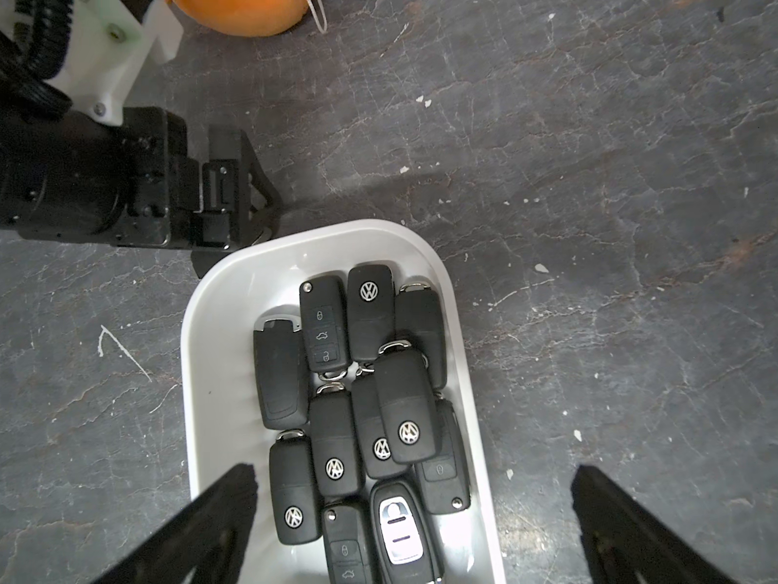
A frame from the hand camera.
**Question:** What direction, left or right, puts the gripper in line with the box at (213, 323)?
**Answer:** left

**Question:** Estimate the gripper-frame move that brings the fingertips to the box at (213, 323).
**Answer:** left 13.4 centimeters, then down 2.3 centimeters, then forward 11.6 centimeters

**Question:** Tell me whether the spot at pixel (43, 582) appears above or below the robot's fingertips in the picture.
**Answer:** below

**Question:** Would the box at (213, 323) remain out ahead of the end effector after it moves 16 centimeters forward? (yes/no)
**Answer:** no

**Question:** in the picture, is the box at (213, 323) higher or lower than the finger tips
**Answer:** higher

